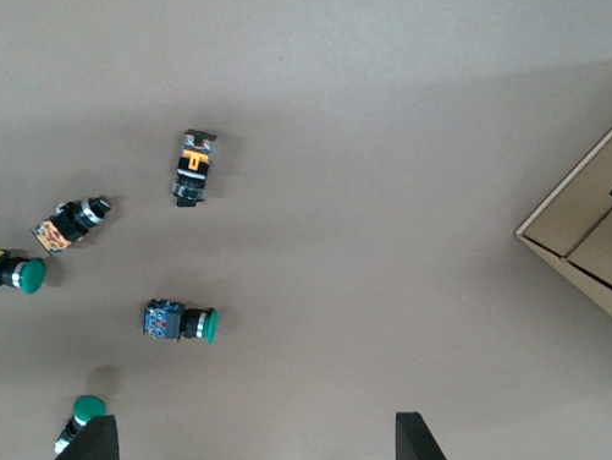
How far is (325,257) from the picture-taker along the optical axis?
0.532 metres

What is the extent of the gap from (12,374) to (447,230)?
54.2 cm

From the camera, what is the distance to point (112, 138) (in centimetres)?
47.9

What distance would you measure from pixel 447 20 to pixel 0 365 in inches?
24.70

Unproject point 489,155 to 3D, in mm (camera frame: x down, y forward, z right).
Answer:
(-78, 511, 194)

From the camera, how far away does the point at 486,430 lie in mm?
619

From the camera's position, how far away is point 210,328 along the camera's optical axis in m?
0.519

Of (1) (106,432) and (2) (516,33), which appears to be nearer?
(1) (106,432)

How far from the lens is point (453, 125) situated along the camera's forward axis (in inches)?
19.64

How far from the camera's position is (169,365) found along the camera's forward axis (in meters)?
0.559

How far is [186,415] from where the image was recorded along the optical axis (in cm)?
58.2

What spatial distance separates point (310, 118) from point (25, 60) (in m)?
0.284

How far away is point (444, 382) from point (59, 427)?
49.1cm

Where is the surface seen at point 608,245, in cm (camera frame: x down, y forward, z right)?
(1.3, 41.6, 26.3)

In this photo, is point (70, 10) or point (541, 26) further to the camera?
point (541, 26)

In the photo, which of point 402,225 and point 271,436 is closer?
point 402,225

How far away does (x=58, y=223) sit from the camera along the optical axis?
0.472 meters
